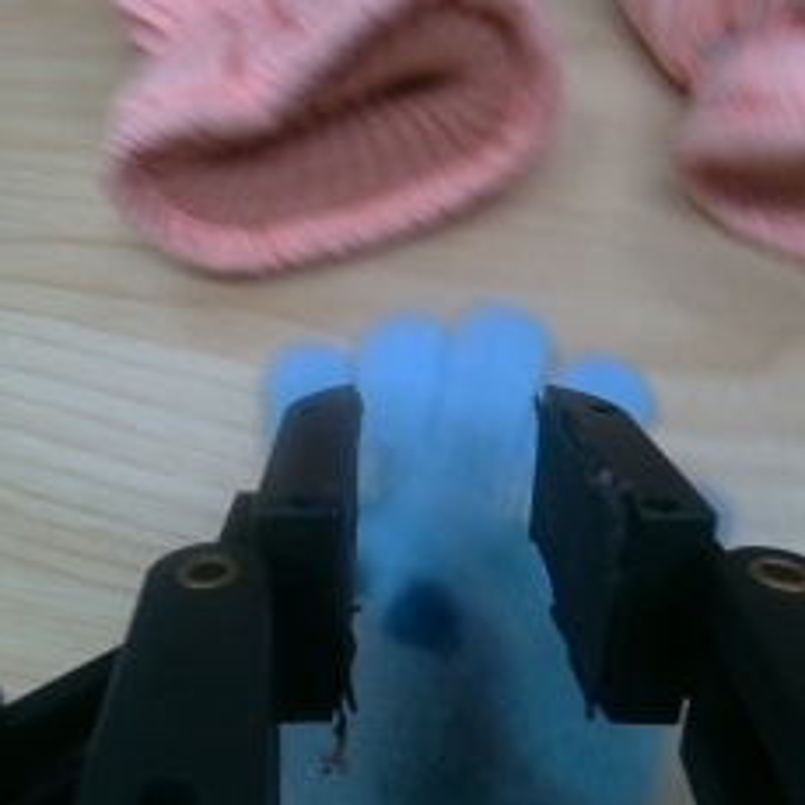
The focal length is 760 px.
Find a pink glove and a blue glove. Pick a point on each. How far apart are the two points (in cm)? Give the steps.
Pink glove: pixel (327, 120), depth ≈ 16.0 cm
Blue glove: pixel (481, 761), depth ≈ 12.3 cm
Difference in the image plane ≈ 12.1 cm
Depth difference = 16.0 - 12.3 = 3.7 cm
Straight-line distance = √(difference in the image plane² + depth difference²) = √(12.1² + 3.7²) = 12.7 cm
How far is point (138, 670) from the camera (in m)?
0.059
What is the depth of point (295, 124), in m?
0.156
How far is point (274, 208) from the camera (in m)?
0.167
